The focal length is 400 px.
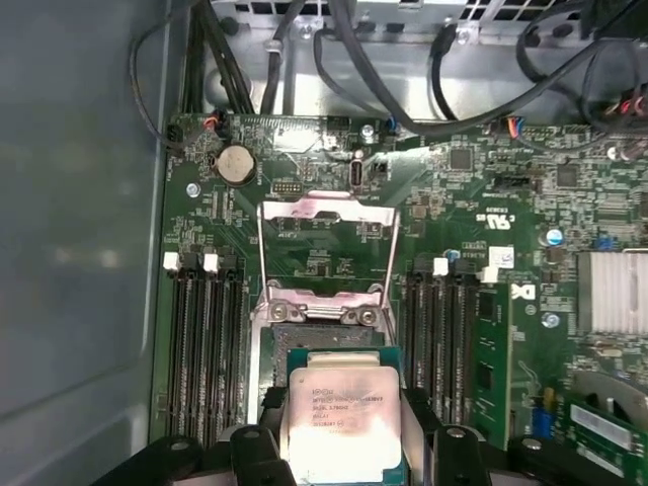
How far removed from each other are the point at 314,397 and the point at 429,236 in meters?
0.108

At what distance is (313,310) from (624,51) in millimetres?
223

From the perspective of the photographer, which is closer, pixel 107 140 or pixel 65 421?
pixel 65 421

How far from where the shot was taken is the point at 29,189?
12.3 centimetres

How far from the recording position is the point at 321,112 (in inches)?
9.34

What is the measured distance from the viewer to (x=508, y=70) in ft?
0.778

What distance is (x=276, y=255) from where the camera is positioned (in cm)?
21.8

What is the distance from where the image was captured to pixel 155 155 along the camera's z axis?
21.5cm

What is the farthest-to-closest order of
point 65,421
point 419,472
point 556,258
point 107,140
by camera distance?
point 556,258, point 107,140, point 65,421, point 419,472

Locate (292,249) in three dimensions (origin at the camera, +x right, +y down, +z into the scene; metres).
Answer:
(-0.016, 0.001, 0.218)

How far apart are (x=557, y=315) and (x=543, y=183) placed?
71mm

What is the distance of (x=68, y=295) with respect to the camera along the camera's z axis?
14.7 centimetres

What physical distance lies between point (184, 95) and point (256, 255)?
10.8 cm

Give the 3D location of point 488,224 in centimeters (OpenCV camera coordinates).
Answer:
(9.0, -1.3, 21.7)

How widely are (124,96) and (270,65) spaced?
0.095 meters

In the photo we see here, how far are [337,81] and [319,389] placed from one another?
0.575 feet

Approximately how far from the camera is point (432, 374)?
21.0 cm

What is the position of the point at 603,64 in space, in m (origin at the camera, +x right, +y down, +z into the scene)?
(0.158, -0.102, 0.222)

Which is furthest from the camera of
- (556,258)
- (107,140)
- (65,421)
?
(556,258)

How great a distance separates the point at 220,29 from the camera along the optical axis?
0.234 metres

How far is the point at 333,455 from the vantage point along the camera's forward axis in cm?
15.3

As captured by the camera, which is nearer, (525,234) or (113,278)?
(113,278)

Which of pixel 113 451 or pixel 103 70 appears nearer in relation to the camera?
pixel 103 70
